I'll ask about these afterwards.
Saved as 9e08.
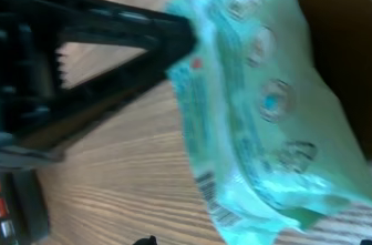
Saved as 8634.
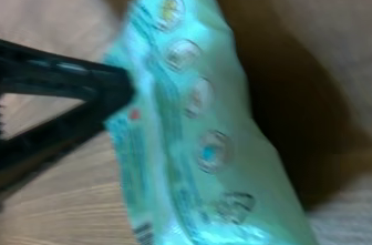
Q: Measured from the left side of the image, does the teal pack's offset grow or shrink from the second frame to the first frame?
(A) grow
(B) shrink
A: A
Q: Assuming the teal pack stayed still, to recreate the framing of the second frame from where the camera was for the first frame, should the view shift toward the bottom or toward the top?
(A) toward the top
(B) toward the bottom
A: A
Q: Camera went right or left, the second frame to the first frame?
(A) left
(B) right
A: A
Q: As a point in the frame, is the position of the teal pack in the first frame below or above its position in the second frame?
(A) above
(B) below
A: A
